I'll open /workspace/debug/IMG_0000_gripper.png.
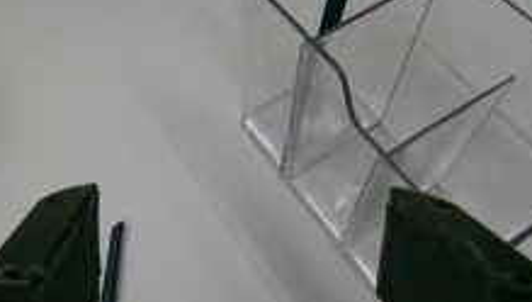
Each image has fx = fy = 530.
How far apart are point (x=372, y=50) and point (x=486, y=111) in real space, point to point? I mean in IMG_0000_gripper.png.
About 4.7 cm.
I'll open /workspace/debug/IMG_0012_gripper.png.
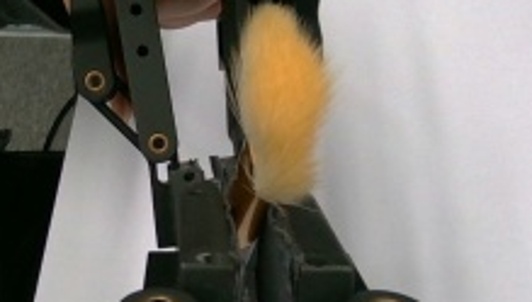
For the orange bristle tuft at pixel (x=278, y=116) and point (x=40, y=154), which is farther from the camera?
Point (x=40, y=154).
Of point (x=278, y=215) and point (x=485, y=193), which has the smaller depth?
Point (x=278, y=215).
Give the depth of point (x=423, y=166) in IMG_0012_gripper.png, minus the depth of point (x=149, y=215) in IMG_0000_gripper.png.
5.5 cm.
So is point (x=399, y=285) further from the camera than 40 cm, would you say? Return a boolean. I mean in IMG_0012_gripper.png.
False
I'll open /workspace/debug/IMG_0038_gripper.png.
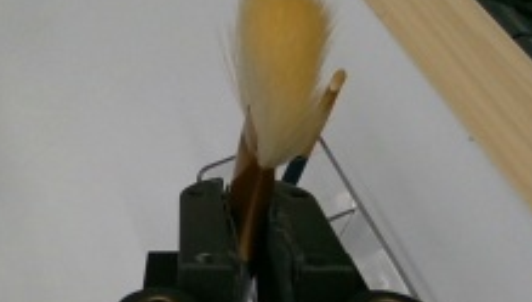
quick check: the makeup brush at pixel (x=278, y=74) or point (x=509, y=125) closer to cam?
The makeup brush at pixel (x=278, y=74).
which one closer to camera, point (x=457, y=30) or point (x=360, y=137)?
Point (x=360, y=137).
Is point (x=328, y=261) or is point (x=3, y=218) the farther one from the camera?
Point (x=3, y=218).
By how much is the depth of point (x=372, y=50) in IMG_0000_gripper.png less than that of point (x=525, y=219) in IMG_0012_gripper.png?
8.1 cm.
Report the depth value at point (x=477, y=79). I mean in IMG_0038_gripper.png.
About 44.7 cm.
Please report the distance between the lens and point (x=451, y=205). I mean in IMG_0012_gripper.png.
About 29.3 cm.
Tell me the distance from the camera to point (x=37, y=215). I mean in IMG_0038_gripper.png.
About 32.7 cm.
